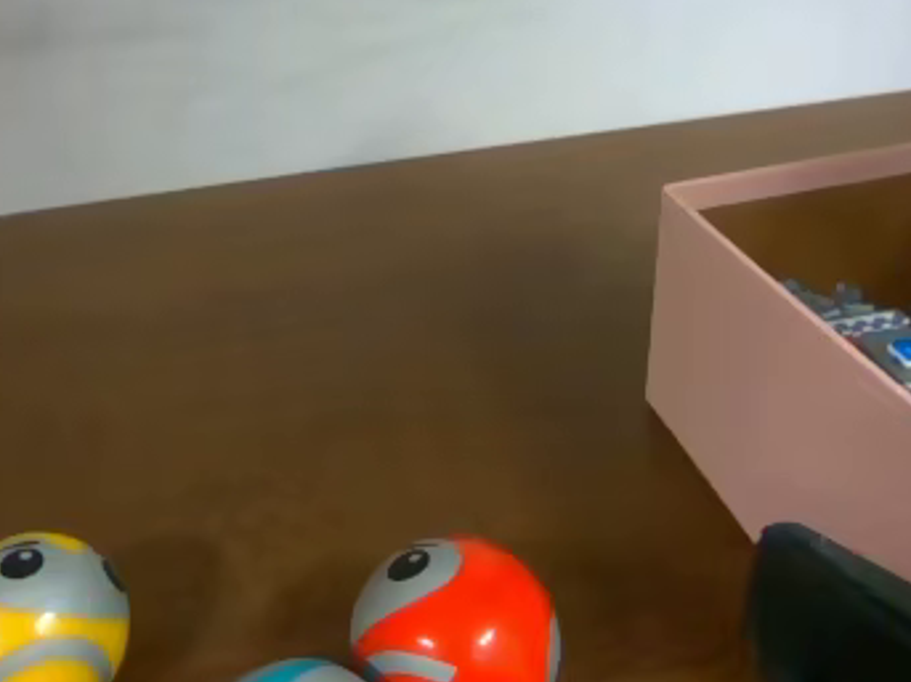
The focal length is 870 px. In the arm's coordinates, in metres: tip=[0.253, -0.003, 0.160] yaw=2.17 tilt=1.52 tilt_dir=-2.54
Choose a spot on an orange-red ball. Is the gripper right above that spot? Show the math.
Orange-red ball: at (452, 627)
Spot straight below the gripper: below the image
Gap right in the image ~ 0.016 m
Gap up in the image ~ 0.084 m
Image right, in the arm's axes = (cos(yaw), sin(yaw)) = (cos(2.17), sin(2.17)) = (-0.564, 0.826)
Image up, in the arm's axes = (-sin(yaw), cos(yaw)) = (-0.826, -0.564)
Move = gap right * image right + gap up * image up = 0.016 * (-0.564, 0.826) + 0.084 * (-0.826, -0.564) = (-0.078, -0.034) m
Goal = tip + move = (0.253, -0.003) + (-0.078, -0.034) = (0.175, -0.037) m
Distance to move = sqrt((-0.078)**2 + (-0.034)**2) = 0.085 m
Lined up (within 0.02 m)? 0.085 >= 0.02, so no
